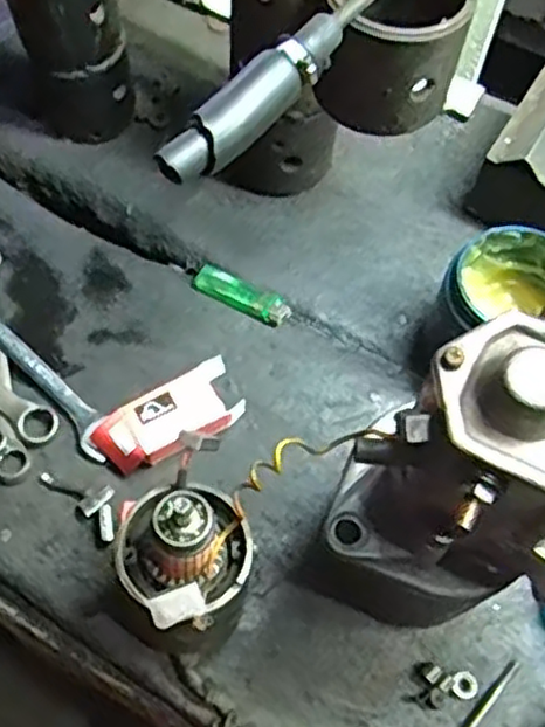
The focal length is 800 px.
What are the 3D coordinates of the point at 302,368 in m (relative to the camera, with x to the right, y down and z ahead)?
(0.023, 0.004, 0.614)

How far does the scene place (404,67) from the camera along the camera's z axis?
46.3 cm

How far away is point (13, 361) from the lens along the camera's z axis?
1.981 feet

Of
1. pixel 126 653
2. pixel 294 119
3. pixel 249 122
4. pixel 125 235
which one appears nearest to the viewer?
pixel 249 122

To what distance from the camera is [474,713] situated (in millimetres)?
508

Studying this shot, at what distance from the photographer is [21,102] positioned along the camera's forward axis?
0.691 m

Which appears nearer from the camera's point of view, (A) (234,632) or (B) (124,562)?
(B) (124,562)

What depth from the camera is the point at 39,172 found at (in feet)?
2.302

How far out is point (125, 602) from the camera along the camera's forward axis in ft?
1.721

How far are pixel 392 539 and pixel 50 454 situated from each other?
0.901 ft

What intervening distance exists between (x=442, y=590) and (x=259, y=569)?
161mm

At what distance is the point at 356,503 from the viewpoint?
1.400 feet

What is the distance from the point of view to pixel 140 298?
637mm

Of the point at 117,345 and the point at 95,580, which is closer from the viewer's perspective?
the point at 95,580

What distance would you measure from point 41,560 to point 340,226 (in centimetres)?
35.2

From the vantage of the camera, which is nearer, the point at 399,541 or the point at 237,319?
the point at 399,541

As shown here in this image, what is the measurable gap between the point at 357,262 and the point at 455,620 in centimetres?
28.4

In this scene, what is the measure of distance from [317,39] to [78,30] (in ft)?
0.782

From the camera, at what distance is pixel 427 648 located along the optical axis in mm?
527

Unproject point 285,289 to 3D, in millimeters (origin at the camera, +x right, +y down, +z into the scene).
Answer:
(11, -60, 642)

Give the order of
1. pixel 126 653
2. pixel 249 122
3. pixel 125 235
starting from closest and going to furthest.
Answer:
pixel 249 122 < pixel 126 653 < pixel 125 235

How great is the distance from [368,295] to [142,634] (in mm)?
309

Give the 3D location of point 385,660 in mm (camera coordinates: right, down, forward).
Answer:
(73, 192, 522)
